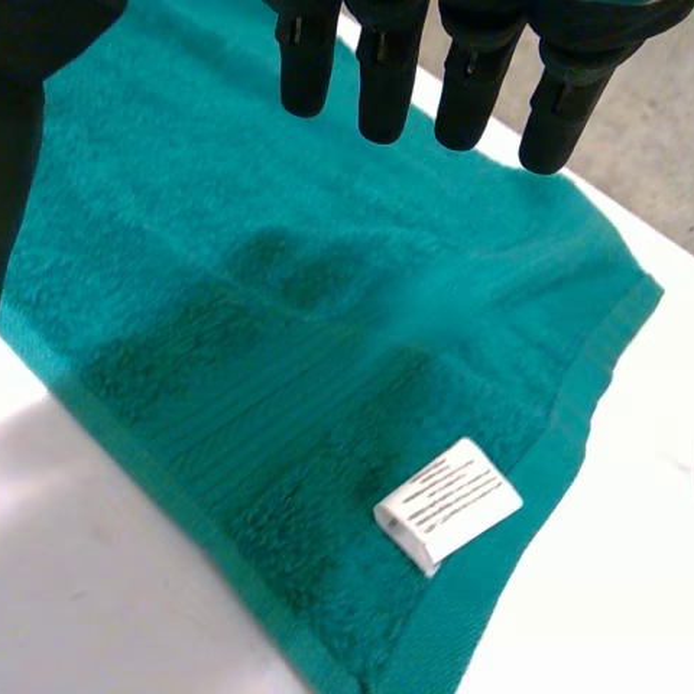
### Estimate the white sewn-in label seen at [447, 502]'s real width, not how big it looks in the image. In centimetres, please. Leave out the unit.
2.3

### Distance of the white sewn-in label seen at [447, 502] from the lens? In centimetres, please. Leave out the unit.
16.3

